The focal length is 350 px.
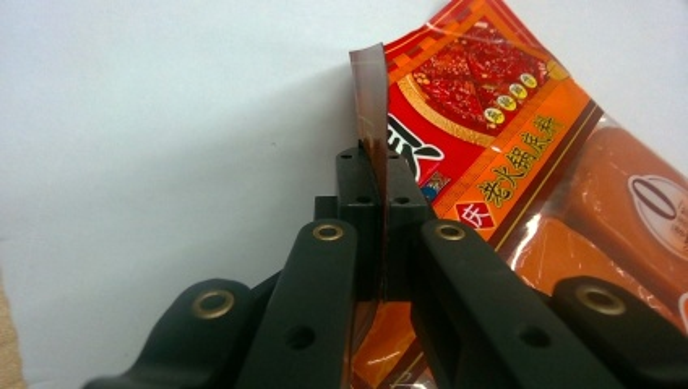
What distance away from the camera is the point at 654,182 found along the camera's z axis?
0.133 meters

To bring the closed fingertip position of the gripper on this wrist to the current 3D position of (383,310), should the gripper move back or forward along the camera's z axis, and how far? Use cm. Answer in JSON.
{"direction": "back", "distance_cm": 2.3}

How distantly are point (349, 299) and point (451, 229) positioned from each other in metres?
0.031

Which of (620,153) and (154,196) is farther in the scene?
(620,153)

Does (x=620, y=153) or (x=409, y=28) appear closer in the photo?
(x=620, y=153)

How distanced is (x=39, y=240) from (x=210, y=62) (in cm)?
7.2

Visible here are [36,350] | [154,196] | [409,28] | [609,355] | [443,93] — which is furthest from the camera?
[409,28]

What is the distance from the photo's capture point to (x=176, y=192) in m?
0.096

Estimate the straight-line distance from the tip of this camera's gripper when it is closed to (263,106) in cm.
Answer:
4.1

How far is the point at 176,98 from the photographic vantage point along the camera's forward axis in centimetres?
10.9

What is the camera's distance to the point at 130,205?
3.59 inches

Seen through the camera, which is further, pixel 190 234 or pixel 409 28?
pixel 409 28

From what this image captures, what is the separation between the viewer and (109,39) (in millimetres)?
111

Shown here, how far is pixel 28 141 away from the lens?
0.298ft

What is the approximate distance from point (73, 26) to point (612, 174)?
190 millimetres

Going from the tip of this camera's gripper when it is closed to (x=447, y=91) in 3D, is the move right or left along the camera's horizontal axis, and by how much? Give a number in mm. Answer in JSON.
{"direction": "right", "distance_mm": 35}

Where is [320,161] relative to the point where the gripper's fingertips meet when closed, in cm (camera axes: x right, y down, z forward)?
(-1.2, -0.6, 0.7)

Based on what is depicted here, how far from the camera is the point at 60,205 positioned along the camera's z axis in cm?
8.7

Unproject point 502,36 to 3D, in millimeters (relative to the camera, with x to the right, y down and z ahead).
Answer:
(74, -74, 164)

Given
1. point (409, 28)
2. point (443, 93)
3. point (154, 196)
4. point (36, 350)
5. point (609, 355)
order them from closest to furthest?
1. point (609, 355)
2. point (36, 350)
3. point (154, 196)
4. point (443, 93)
5. point (409, 28)

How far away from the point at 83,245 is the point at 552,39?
0.236 metres

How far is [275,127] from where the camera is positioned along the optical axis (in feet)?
0.378

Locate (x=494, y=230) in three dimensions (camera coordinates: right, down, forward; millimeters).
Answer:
(45, 11, 106)

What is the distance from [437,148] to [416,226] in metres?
0.048

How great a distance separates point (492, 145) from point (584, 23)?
16.1cm

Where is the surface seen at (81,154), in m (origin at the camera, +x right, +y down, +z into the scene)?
(-0.070, -0.011, 0.093)

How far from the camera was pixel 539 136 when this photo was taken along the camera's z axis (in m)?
0.133
